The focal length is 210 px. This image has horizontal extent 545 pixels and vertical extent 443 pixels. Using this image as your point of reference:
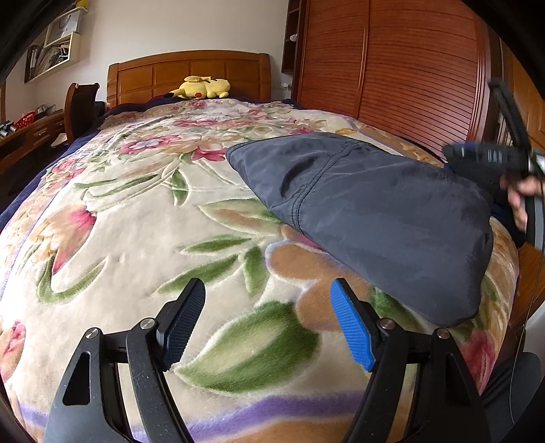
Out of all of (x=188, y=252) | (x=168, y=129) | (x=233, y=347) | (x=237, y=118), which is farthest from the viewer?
(x=237, y=118)

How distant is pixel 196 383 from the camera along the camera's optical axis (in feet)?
0.338

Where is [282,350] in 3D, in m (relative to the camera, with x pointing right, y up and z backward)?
(0.010, -0.083, -0.129)

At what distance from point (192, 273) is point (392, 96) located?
1.141 metres

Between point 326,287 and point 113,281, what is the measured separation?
198 mm

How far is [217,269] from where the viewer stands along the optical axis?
0.603 feet

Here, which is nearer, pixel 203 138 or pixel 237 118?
pixel 203 138

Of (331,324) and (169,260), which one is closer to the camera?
(331,324)

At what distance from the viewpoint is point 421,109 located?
0.640 m

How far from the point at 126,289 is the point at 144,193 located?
18.2cm

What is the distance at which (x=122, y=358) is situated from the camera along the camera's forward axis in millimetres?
57

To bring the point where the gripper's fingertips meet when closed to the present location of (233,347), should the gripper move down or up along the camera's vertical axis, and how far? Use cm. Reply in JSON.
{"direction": "down", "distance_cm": 4.6}

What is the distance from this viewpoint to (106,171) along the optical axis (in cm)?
35.5

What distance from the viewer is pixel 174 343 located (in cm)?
6.7

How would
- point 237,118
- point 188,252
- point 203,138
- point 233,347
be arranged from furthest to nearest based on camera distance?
point 237,118, point 203,138, point 188,252, point 233,347

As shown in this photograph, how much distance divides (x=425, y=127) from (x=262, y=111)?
91.4 cm

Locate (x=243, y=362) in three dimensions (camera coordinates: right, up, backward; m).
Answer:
(-0.016, -0.088, -0.120)

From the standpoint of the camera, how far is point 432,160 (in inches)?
21.25

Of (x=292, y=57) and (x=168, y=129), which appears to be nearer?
(x=168, y=129)

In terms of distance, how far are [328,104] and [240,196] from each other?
1.304 meters

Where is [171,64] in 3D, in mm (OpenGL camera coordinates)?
(-773, 1332, -1182)

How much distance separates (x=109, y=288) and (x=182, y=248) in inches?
3.41

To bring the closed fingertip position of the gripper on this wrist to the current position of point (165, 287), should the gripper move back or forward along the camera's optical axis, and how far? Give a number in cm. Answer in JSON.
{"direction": "forward", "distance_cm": 3.0}

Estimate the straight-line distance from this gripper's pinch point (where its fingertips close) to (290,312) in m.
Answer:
0.042

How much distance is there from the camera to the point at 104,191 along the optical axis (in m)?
0.286

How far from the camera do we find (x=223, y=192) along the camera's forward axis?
0.295 m

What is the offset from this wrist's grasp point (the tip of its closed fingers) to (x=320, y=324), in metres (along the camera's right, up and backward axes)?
(0.041, -0.037, -0.016)
